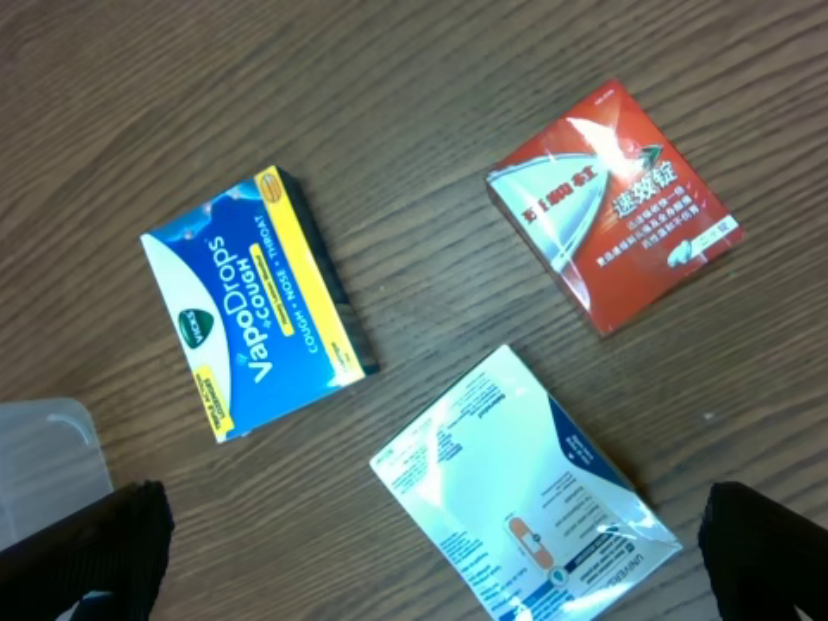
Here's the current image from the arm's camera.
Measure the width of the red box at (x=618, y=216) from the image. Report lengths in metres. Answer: 0.070
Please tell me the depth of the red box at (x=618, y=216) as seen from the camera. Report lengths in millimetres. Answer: 236
